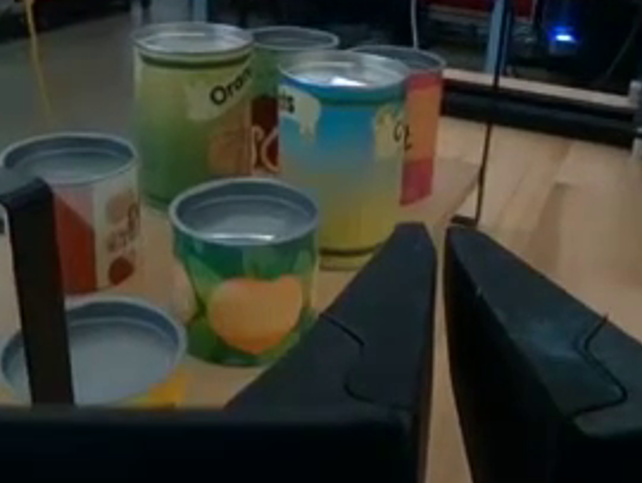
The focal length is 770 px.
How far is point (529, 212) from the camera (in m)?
0.58
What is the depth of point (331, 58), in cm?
40.5
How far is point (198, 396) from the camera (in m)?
0.32
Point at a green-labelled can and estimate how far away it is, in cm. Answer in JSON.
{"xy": [193, 70], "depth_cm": 41.6}
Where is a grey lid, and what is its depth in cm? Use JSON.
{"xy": [250, 210], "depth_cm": 35.0}
